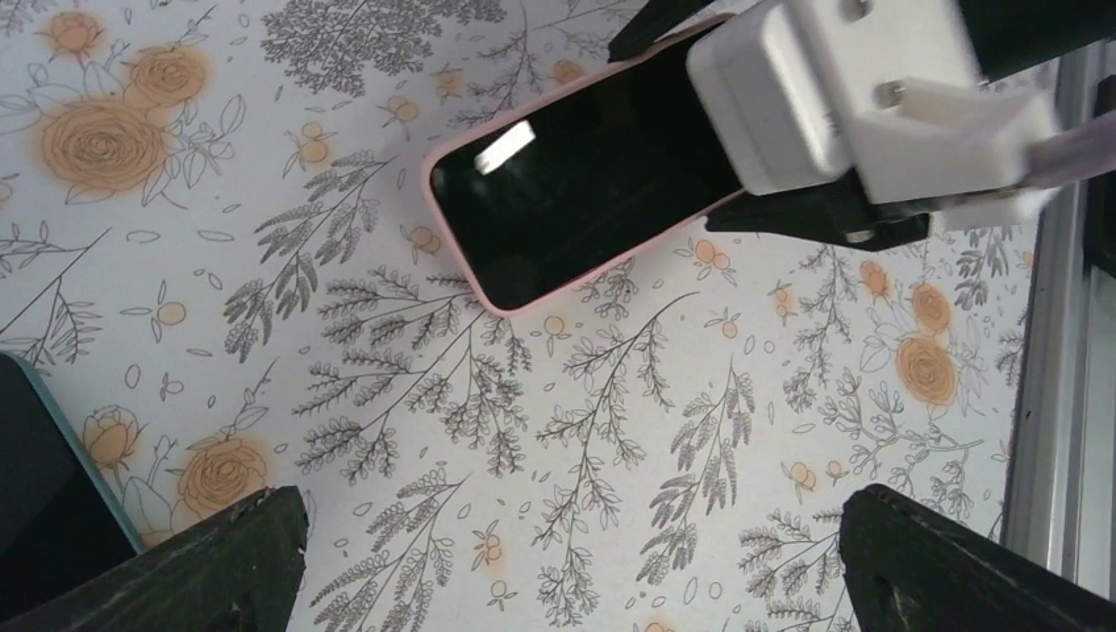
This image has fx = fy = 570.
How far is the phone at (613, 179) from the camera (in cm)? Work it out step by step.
True size ≈ 6.6 cm
Opposite edges: (566, 85), (645, 243)
Apparent size = √((645 - 566)² + (243 - 85)²) = 177 px
Distance from the camera = focal length × true size / apparent size = 570 × 6.6 / 177 = 21.3 cm
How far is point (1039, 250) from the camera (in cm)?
37.5
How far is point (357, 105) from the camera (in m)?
0.263
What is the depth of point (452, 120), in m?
0.275
